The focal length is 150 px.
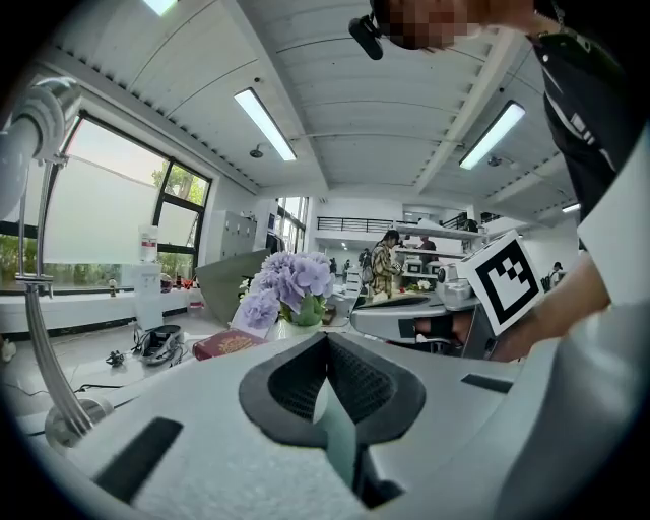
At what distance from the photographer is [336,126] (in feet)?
5.34

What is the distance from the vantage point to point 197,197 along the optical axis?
228.4 centimetres

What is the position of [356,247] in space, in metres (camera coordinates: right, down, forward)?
(1.308, -0.462, 6.212)

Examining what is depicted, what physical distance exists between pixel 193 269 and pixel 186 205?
1.18 m

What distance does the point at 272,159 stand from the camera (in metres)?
2.43

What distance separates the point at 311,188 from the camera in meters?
3.24

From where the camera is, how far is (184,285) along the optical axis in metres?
1.99

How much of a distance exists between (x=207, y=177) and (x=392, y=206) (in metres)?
6.33

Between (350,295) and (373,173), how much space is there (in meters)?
2.80

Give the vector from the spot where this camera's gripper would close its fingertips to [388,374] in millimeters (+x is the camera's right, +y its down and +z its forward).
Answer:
(23, 3, -49)

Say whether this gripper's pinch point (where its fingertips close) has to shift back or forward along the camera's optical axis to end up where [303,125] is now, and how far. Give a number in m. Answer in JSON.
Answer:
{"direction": "forward", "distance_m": 1.395}

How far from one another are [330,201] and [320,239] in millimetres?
1766

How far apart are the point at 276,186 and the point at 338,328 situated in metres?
3.38

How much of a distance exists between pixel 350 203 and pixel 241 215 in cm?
483.5

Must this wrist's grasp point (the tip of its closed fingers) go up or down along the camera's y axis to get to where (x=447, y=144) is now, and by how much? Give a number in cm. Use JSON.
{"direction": "up", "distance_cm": 154.3}

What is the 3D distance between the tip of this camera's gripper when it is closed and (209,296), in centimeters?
231.1

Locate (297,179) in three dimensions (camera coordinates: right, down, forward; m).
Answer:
(-0.617, -1.746, 3.125)

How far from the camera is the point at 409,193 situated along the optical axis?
2849 millimetres

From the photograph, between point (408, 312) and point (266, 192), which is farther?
point (266, 192)

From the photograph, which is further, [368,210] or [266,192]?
[368,210]

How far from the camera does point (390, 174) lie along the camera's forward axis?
2.58 metres

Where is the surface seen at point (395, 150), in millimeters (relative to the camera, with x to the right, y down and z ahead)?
(1071, -1643, 1934)

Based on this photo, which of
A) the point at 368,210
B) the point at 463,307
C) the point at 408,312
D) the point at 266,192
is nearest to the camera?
the point at 463,307

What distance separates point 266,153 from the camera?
2249 millimetres

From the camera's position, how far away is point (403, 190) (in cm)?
287.4

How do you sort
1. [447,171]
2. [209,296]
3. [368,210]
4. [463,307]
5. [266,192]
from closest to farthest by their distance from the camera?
[463,307] → [209,296] → [447,171] → [266,192] → [368,210]
